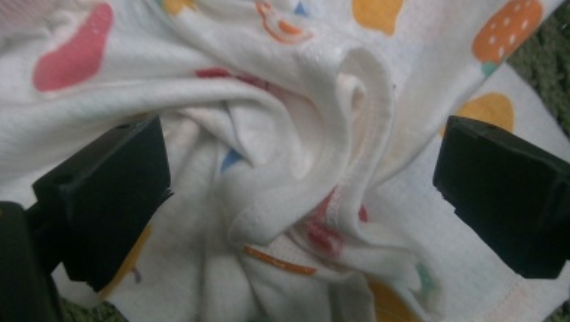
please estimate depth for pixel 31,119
94 mm
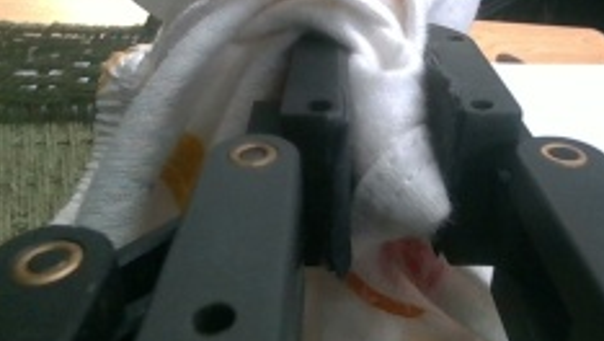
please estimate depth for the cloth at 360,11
99 mm
